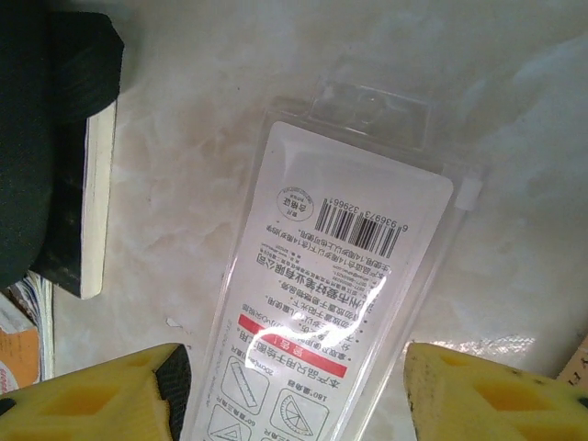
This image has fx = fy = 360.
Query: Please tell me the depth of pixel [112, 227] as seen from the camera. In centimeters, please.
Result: 21
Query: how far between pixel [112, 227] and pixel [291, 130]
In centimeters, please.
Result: 13
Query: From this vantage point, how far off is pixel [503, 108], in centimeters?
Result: 12
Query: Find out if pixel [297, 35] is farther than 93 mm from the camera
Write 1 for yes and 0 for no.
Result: 1
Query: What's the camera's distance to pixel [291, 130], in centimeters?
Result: 15
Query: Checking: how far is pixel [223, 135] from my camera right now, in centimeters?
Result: 17
